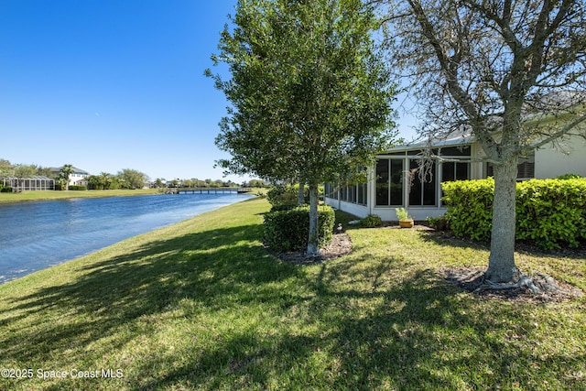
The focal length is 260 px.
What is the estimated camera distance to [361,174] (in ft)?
20.8

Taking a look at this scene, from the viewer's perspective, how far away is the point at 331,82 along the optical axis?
17.1ft

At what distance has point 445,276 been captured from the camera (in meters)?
4.54

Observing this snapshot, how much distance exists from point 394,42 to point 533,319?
18.1ft

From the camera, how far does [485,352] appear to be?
2578 millimetres

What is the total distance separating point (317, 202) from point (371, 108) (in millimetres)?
2468

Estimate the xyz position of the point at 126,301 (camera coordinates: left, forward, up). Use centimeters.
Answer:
(304, 477, -194)

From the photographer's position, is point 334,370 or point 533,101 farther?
point 533,101

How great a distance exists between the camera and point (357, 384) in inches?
91.4

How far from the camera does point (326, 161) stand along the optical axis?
5.53m

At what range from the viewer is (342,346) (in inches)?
112

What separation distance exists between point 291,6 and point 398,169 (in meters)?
7.30

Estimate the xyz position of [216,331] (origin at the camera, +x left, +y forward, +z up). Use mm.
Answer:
(994, 3396, -1762)

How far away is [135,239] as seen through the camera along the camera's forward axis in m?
12.8

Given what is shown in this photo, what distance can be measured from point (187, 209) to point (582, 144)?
1390 inches

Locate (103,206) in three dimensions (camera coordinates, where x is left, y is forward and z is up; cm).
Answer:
(2855, 3944, -166)

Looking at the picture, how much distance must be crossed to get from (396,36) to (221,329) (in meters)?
6.44

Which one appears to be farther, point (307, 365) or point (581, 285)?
point (581, 285)

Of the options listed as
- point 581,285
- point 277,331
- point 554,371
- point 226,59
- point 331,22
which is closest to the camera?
point 554,371

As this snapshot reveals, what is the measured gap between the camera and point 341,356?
8.86 feet

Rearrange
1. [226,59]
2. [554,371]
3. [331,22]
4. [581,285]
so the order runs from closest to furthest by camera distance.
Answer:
[554,371] → [581,285] → [331,22] → [226,59]

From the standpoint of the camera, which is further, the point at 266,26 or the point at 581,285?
the point at 266,26

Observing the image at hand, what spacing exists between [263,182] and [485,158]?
7562 millimetres
